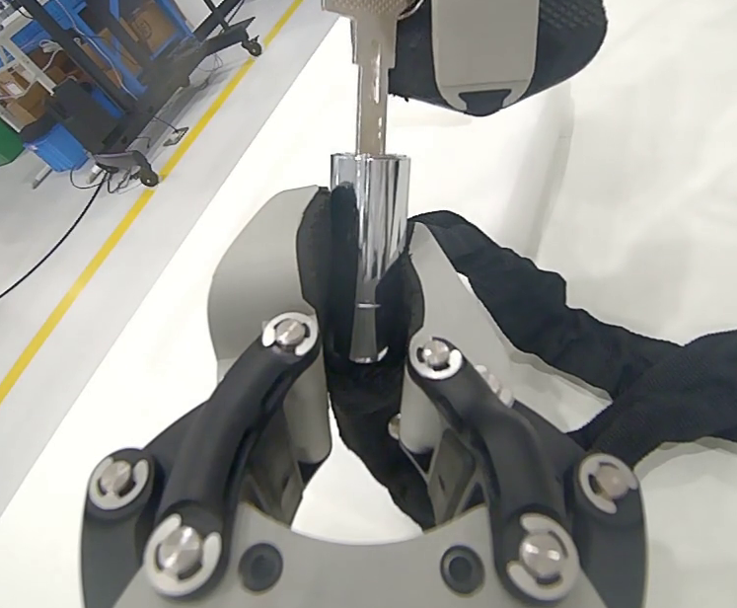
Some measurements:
Between the spot at pixel <625, 442> and the spot at pixel <128, 12>, what's the distance?
A) 3.4 meters
B) 9.5 meters
C) 5.7 meters
=> A
is the spot at pixel <188, 486> behind the spot at pixel <21, 79> depth-wise
A) No
B) Yes
=> A
Calculate the distance from the spot at pixel <548, 194> to the spot at pixel <187, 108>.
A) 2.6 meters
B) 17.1 meters
C) 9.1 meters
D) 4.8 meters
=> A
Give the depth of the spot at pixel <187, 108> relative to the camera.
A) 2.4 meters
B) 3.9 meters
=> A
Checking: how far is the spot at pixel <128, 12> from my camera right now?
A) 3.8 meters
B) 2.6 meters
C) 1.7 meters
=> B
